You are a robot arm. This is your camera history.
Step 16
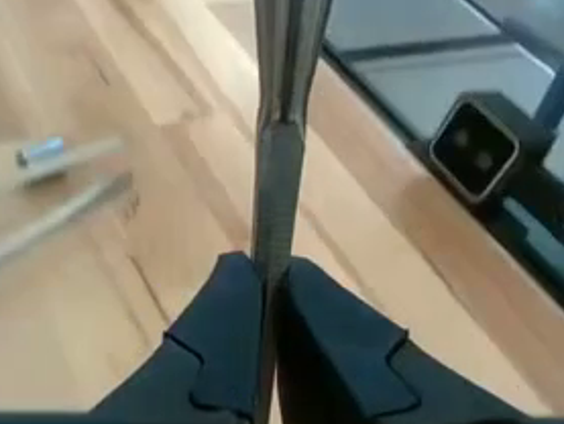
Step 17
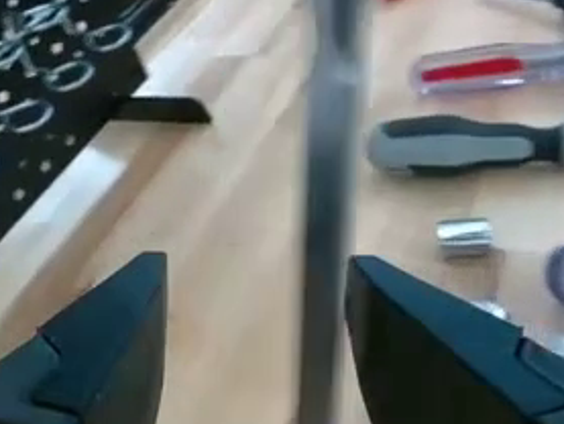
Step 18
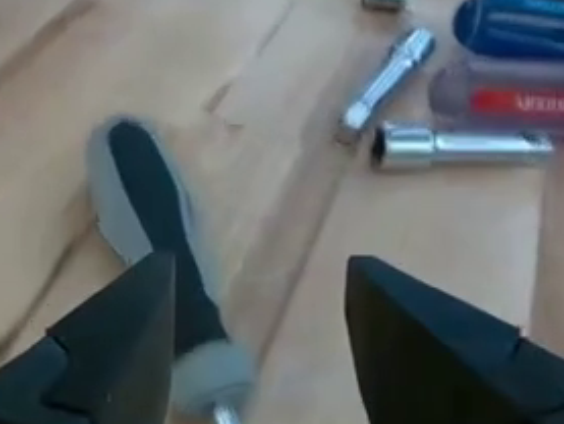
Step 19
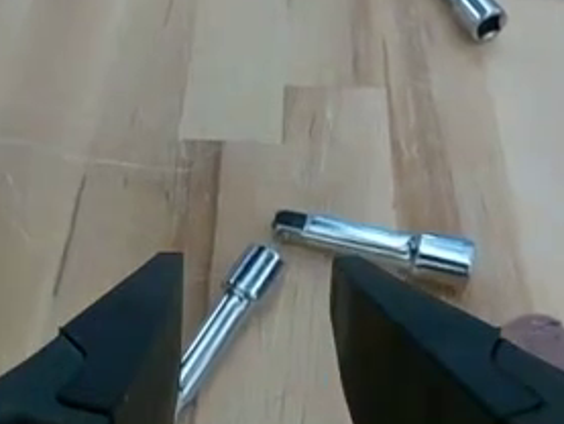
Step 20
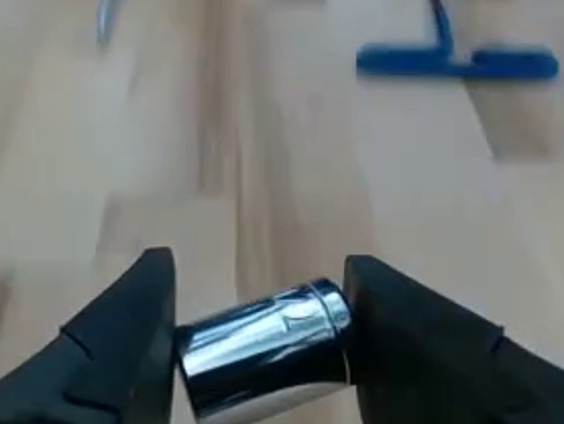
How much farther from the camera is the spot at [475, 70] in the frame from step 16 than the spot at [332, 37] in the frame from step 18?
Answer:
74.1 inches
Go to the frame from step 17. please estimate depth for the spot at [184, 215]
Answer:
about 14.7 inches
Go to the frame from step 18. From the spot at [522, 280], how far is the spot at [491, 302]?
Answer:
about 0.6 inches
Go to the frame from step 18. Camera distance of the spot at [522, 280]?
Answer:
about 8.9 inches
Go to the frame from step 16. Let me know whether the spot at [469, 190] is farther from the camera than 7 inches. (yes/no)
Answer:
yes
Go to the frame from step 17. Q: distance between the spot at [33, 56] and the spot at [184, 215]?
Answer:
about 5.0 inches
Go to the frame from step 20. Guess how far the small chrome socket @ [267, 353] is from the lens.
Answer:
about 3.5 inches
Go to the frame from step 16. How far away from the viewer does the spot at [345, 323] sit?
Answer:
about 3.2 inches
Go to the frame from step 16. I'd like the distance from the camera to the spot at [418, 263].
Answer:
about 13.0 inches
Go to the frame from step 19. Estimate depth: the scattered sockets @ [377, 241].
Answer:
about 9.6 inches
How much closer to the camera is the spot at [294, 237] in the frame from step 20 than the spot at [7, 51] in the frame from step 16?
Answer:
5.4 inches
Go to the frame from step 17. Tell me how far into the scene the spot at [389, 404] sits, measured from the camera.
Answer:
about 3.6 inches
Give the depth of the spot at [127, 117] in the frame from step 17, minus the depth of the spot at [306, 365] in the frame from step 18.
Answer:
10.5 inches
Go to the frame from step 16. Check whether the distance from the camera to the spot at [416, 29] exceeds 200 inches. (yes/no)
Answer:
no
